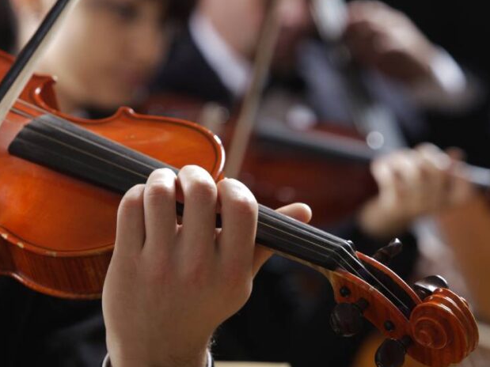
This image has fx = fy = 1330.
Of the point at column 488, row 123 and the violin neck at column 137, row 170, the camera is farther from the point at column 488, row 123.
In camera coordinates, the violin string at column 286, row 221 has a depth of 0.80 meters.
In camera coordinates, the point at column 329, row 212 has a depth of 1.61 meters.
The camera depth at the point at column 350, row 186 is 1.64 meters.
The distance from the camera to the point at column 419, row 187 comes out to 1.57 meters.
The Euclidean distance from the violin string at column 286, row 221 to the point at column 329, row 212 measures 0.81 meters.
